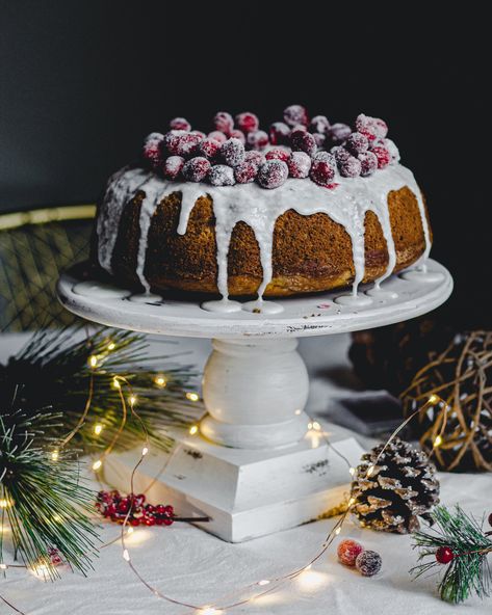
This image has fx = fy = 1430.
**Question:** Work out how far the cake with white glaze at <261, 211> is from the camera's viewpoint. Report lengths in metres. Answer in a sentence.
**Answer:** Measured from the camera, the cake with white glaze at <261, 211> is 1.000 metres away.

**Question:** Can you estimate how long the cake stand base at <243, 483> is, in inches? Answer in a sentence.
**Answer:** Measured end to end, the cake stand base at <243, 483> is approximately 7.0 inches.

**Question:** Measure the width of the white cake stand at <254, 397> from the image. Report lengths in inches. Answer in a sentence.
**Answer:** The white cake stand at <254, 397> has a width of 10.7 inches.

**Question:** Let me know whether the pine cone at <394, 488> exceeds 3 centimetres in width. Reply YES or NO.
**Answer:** YES.

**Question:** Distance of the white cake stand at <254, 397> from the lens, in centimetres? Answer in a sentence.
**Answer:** The distance from the camera to the white cake stand at <254, 397> is 106.7 centimetres.

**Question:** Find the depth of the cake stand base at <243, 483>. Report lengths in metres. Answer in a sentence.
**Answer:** Seen from the camera, the cake stand base at <243, 483> lies at a depth of 1.046 metres.

